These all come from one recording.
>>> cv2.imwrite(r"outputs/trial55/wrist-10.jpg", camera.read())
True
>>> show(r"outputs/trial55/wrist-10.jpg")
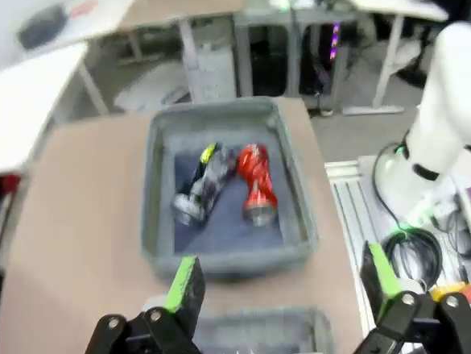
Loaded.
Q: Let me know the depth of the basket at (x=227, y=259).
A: It's about 13.0 inches away.
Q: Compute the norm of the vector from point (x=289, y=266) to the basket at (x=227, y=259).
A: I'd say 4.8 inches.
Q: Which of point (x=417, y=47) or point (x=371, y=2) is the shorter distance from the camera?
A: The nearer one is point (x=371, y=2).
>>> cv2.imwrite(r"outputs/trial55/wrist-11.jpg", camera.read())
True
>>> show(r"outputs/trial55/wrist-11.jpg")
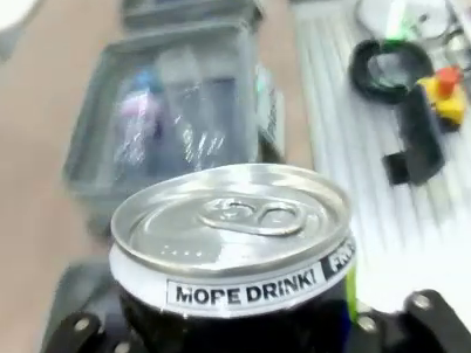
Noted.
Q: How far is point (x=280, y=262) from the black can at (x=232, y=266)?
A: About 0.4 inches apart.
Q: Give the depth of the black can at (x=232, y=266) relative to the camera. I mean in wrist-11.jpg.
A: 3.5 inches or so.
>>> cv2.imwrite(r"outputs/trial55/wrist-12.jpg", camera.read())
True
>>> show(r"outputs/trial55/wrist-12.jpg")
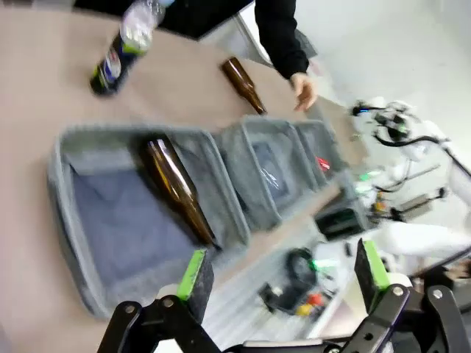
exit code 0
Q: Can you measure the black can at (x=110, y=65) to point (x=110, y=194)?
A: Approximately 7.8 inches.
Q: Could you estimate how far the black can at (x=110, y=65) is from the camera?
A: Roughly 14.1 inches.
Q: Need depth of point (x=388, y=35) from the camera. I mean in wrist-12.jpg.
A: About 102.4 inches from the camera.
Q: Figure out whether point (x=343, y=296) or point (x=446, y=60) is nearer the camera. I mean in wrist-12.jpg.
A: It's point (x=343, y=296).
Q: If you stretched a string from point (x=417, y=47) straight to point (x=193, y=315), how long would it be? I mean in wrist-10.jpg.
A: That's roughly 100.1 inches.
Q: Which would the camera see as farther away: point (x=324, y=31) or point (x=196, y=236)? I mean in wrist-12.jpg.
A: It's point (x=324, y=31).
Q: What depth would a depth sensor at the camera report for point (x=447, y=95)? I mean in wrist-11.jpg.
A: About 24.9 inches.
